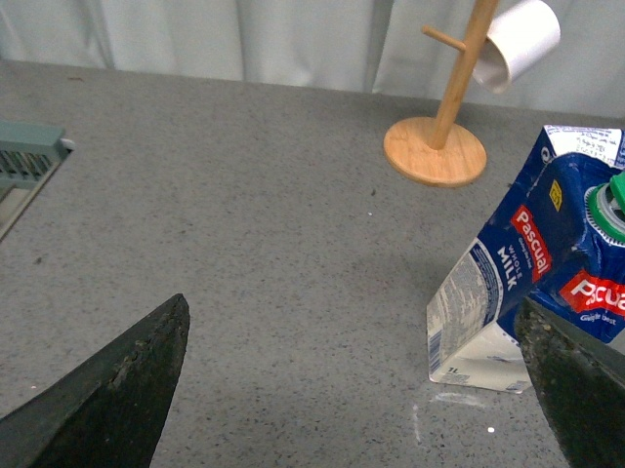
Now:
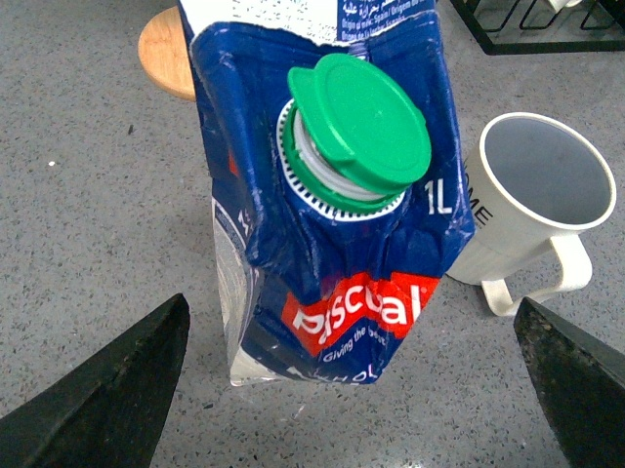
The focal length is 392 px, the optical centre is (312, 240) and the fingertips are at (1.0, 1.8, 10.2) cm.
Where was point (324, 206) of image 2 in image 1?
[606, 236]
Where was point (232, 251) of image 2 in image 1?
[476, 275]
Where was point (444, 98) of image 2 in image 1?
out of view
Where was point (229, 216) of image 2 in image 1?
[487, 251]
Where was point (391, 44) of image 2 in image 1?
out of view
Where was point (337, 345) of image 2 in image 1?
[590, 313]
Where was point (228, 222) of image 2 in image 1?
[483, 254]
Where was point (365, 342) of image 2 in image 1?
[598, 324]
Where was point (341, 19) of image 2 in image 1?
[617, 157]
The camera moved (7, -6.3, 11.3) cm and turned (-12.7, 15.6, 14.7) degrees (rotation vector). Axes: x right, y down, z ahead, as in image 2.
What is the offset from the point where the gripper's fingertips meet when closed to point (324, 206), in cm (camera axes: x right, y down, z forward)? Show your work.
Same point in image 1: (606, 236)
Lens distortion: small
Corrected for the turn = (606, 236) rotated by (12.7, -15.6, -14.7) degrees = (454, 100)
Parallax in x = 454 - 324 = 130 px
Pixels from centre = 454 - 312 = 142 px
Depth = (focal length · move right - pixels from centre · move ahead) / parallax = (392 · 7 - 142 · 11.3) / 130 = (2744 - 1604.6) / 130 = 1139.4 / 130 = 8.8 cm
Right of the camera = (x - centre x) · depth / focal length = (324 - 312) · 8.8 / 392 = 0.3 cm
Down from the camera = (y - centre y) · depth / focal length = (206 - 240) · 8.8 / 392 = -0.8 cm
Offset = (right, down, depth) - fingertips = (0.3, -0.8, 8.8) - (1.0, 1.8, 10.2) = (-0.7, -2.6, -1.4) cm
Between the fingers? no
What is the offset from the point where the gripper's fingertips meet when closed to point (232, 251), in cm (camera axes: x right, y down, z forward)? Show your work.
Same point in image 1: (476, 275)
Lens distortion: small
Corrected for the turn = (476, 275) rotated by (12.7, -15.6, -14.7) degrees = (355, 161)
Parallax in x = 355 - 232 = 123 px
Pixels from centre = 355 - 312 = 43 px
Depth = (focal length · move right - pixels from centre · move ahead) / parallax = (392 · 7 - 43 · 11.3) / 123 = (2744 - 485.9) / 123 = 2258.1 / 123 = 18.4 cm
Right of the camera = (x - centre x) · depth / focal length = (232 - 312) · 18.4 / 392 = -3.8 cm
Down from the camera = (y - centre y) · depth / focal length = (251 - 240) · 18.4 / 392 = 0.5 cm
Offset = (right, down, depth) - fingertips = (-3.8, 0.5, 18.4) - (1.0, 1.8, 10.2) = (-4.8, -1.3, 8.2) cm
Between the fingers? no
